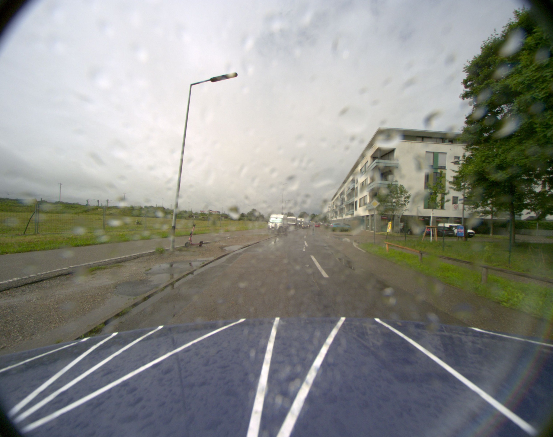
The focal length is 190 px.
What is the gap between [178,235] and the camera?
48.1ft

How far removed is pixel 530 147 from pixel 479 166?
270 cm

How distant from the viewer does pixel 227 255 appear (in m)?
9.09

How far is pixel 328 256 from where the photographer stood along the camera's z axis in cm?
900

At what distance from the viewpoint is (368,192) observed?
3816 cm

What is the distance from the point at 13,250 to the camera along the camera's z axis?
6.85m

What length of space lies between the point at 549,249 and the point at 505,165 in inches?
417

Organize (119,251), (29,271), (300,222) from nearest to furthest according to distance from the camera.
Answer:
(29,271)
(119,251)
(300,222)

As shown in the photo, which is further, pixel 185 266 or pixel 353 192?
pixel 353 192

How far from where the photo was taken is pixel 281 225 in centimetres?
2645

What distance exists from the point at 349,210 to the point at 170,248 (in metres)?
61.2

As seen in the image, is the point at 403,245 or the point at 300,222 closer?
the point at 403,245

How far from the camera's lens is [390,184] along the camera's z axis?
26.7m

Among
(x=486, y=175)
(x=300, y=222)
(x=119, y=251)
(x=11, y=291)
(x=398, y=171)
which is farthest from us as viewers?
(x=300, y=222)

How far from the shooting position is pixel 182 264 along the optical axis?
23.2ft

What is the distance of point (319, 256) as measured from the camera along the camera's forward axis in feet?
28.7

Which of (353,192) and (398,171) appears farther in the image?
(353,192)

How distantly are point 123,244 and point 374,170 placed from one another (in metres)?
37.2

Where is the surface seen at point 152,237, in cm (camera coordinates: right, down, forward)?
(-801, 109, 1240)

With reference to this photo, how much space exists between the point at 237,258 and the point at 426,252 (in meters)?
10.4

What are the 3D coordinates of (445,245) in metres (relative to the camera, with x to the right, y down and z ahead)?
(11.14, 1.65, 12.89)

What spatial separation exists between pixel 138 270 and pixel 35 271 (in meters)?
2.16

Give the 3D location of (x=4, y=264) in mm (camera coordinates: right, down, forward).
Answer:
(-7627, 1215, 5416)
